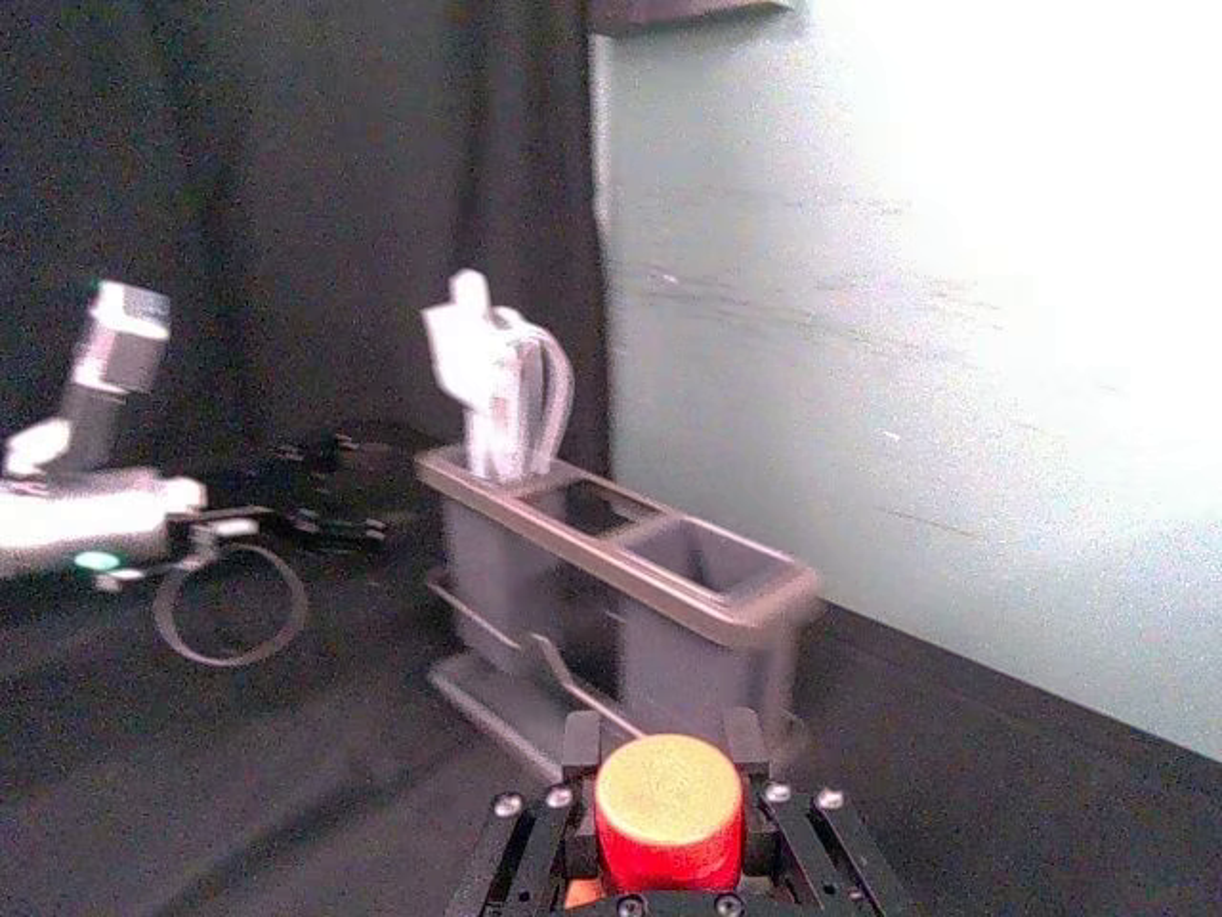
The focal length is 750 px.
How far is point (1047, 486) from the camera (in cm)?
74.4
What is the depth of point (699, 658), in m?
0.310
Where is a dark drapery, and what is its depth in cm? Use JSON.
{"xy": [291, 167], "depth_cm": 85.1}
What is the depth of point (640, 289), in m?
1.032
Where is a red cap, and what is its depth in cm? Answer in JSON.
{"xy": [669, 791], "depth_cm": 13.3}
